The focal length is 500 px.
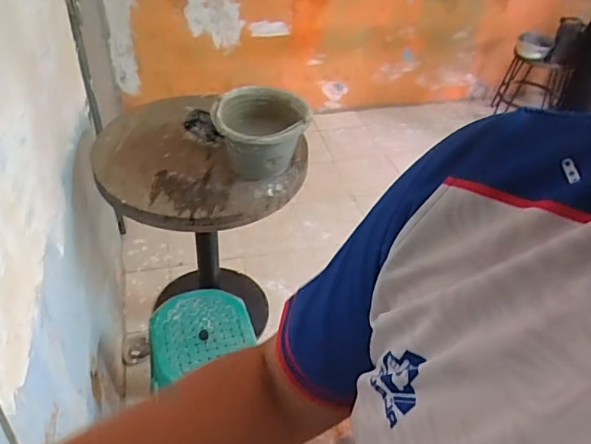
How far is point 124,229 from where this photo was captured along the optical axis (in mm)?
2352

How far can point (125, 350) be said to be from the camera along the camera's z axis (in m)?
1.806

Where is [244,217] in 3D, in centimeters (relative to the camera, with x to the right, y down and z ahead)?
(-12.8, -1.1, 125.0)

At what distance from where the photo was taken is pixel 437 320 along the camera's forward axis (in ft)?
0.793

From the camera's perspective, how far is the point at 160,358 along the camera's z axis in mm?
1220

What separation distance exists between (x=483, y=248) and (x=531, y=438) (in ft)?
0.279

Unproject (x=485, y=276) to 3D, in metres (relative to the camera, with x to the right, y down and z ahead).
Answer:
(0.086, 0.025, 0.232)

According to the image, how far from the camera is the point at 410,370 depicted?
246mm

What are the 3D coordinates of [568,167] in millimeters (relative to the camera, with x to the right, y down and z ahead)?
(128, -26, 239)

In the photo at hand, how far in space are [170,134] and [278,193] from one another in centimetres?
37.4

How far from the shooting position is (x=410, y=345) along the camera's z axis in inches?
9.98

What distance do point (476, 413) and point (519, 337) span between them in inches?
1.49

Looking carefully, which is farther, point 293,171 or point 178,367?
point 293,171

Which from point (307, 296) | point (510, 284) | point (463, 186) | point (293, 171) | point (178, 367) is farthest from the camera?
point (293, 171)

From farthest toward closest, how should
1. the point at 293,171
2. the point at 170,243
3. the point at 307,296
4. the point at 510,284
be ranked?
the point at 170,243 → the point at 293,171 → the point at 307,296 → the point at 510,284

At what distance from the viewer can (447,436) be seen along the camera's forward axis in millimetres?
228

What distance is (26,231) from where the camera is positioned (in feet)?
2.933

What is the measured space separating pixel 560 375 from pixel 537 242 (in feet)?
0.196

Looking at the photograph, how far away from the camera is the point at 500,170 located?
0.827 ft

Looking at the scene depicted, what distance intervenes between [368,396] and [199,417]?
0.592 feet

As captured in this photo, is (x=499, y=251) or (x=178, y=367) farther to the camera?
(x=178, y=367)

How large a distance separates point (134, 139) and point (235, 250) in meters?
0.907

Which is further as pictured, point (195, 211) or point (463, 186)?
point (195, 211)
